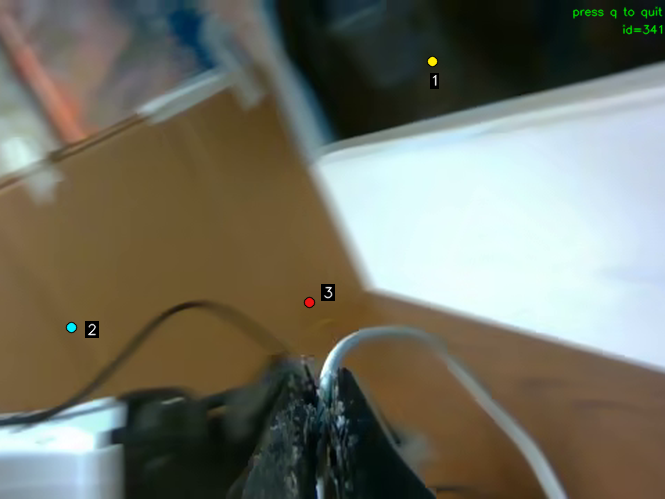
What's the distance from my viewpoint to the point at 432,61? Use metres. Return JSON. {"estimate_m": 0.712}
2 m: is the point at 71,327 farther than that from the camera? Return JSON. {"estimate": false}
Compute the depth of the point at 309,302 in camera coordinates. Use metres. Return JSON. {"estimate_m": 1.090}
